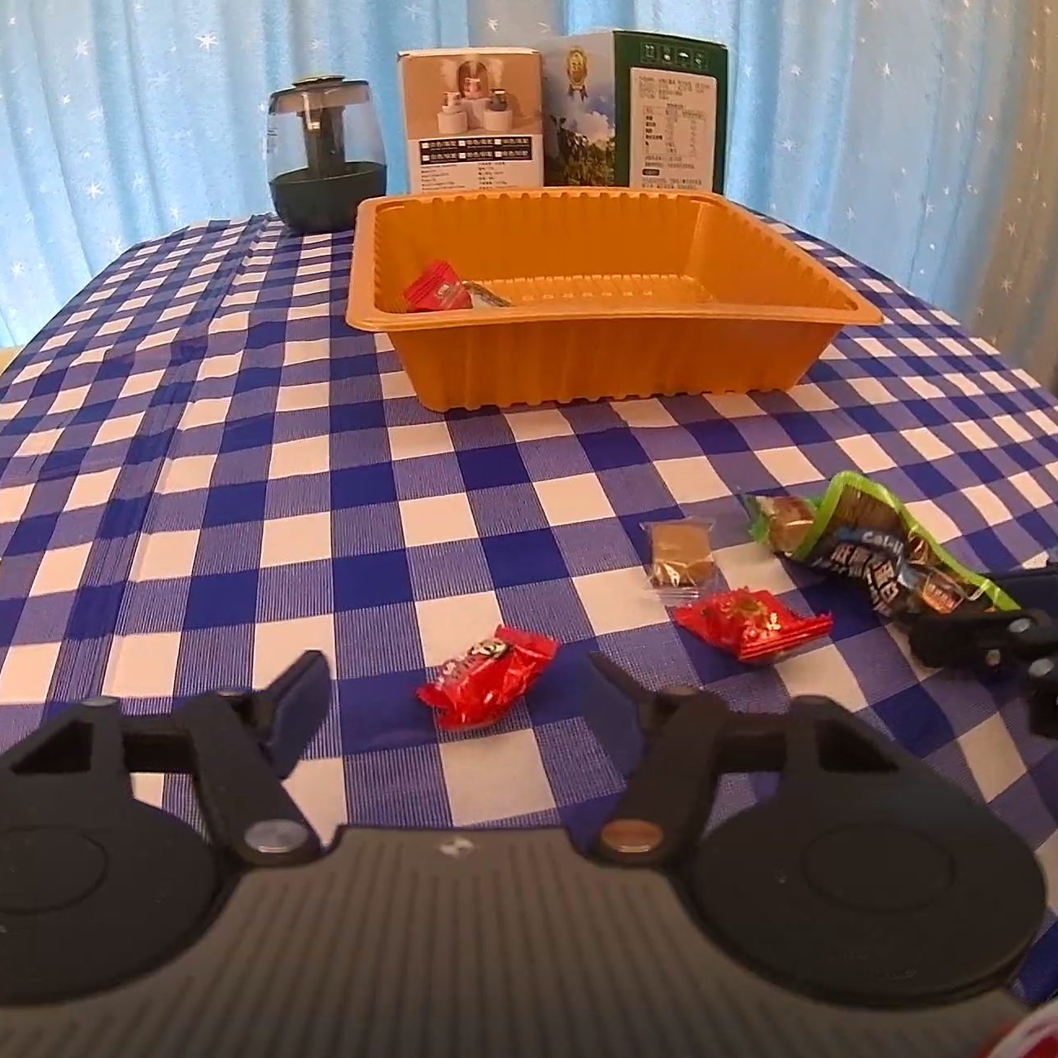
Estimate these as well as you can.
Asked which side of the red packet at (434, 287) the brown candy at (680, 554) is on, which answer would be the truth, left or right? Format: JSON
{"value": "right"}
Putting the red packet at (434, 287) into the spot the brown candy at (680, 554) currently occupies means moving it which way in the image, left or right? Format: JSON
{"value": "right"}
With scissors working up from the picture's bottom, which of the red candy at (485, 676) or the red packet at (434, 287) do they reach first? Format: JSON
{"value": "the red candy"}
